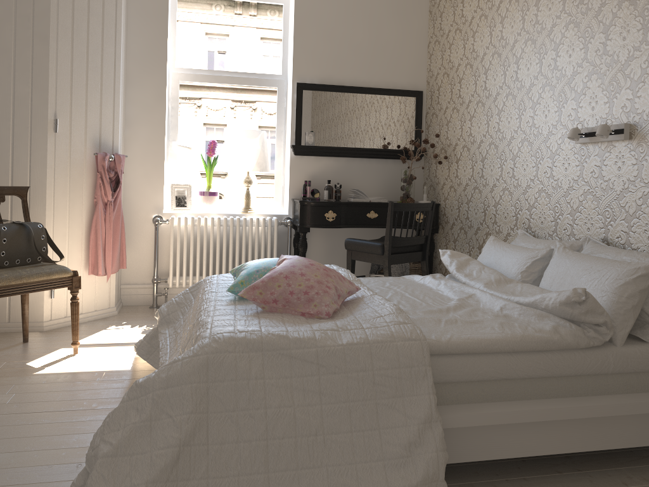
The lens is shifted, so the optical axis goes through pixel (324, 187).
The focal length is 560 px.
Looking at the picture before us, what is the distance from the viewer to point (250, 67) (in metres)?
4.61

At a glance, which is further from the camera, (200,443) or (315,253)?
(315,253)

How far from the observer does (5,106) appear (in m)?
3.37

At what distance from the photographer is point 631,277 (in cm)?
201

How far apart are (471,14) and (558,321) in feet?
8.33

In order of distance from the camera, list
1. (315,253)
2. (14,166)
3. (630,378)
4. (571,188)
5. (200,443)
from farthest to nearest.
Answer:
(315,253) → (14,166) → (571,188) → (630,378) → (200,443)

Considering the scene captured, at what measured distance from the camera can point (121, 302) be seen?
4142 mm

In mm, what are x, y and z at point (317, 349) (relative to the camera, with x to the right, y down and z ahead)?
(-22, 487, 1678)

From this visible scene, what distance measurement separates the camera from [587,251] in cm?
244

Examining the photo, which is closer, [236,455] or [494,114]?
[236,455]

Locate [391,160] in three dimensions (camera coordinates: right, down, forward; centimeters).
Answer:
(55, -22, 459)

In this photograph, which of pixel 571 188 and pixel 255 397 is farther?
pixel 571 188

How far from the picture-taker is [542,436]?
183cm

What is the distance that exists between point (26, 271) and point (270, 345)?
1770 mm

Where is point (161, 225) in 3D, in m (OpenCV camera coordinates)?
(-1.23, 0.29, 4.21)

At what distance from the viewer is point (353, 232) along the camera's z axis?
14.9 ft

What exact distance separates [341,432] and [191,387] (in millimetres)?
446

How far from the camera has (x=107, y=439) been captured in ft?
4.83

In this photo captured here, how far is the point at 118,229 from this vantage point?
12.6 feet

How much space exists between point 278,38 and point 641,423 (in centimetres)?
372

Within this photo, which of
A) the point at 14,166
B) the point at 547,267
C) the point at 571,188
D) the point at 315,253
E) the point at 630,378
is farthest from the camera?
the point at 315,253

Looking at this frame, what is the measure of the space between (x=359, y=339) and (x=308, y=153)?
9.19 feet

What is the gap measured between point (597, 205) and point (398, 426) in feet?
5.15
